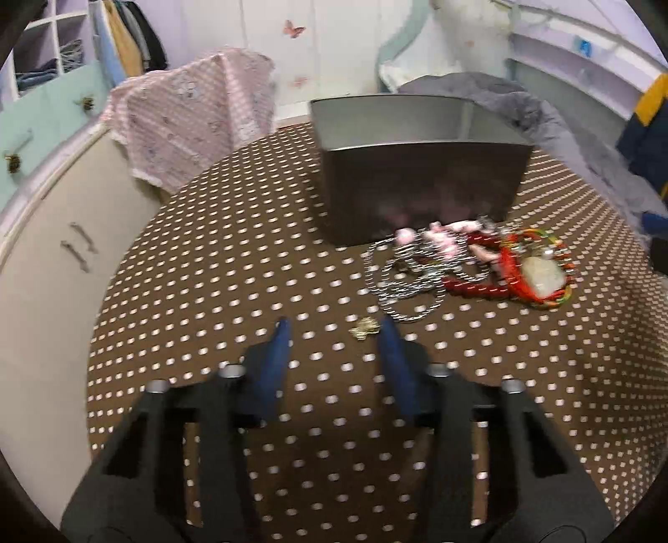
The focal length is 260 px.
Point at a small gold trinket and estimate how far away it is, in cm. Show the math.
Position in the image: (367, 327)
Edges: (352, 334), (377, 322)
Size in the image = sqrt((377 - 352)**2 + (334 - 322)**2) = 28 px
True size ~ 1.4 cm
Depth = focal length * true size / size in the image = 260 * 1.4 / 28 = 13.0 cm
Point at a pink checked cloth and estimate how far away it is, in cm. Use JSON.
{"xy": [182, 119], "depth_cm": 67.4}
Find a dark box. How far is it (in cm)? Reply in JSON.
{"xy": [413, 161], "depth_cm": 12.1}
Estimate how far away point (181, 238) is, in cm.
18.1
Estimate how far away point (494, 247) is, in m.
0.15
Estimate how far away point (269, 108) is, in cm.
110.7
